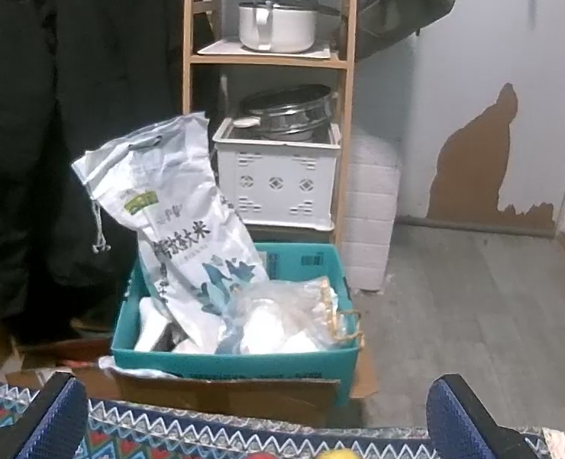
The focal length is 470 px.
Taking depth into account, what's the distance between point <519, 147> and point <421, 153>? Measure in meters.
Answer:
About 0.39 m.
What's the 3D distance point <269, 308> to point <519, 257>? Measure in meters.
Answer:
They're about 1.27 m apart.
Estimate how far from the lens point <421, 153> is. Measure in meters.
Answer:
1.65 m or so.
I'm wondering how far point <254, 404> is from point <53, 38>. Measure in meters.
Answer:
Estimated: 0.64 m.
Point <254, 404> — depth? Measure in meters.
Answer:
I'd say 0.66 m.
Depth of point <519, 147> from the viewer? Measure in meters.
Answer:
The camera is 1.60 m from point <519, 147>.
